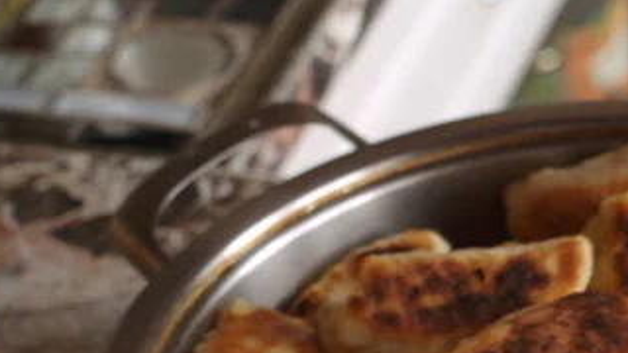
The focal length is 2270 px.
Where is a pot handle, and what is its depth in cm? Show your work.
Location: (193, 167)
Endpoints: (114, 236), (314, 106)
Span in pixels = sqrt((314 - 114)^2 + (236 - 106)^2) = 239 px
True span ≈ 7.8 cm
Depth = focal length * true span / span in pixels = 2270 * 7.8 / 239 = 74.1 cm
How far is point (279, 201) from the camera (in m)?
0.730
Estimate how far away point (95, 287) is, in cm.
85.1
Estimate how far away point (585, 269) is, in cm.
68.7
